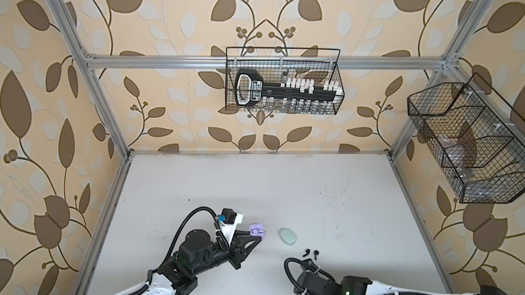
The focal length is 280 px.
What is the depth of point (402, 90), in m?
1.023
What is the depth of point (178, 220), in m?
0.739
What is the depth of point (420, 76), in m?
0.989
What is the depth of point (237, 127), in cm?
115.6
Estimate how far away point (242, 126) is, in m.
1.158
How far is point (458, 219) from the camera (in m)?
0.902
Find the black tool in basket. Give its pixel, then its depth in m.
(250, 88), 0.848 m
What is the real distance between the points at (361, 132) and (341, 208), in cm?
35.2
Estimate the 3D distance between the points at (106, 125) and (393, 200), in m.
1.156
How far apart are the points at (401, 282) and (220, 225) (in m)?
0.610
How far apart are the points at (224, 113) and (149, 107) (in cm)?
28.9
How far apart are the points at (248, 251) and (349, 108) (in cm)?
70.2
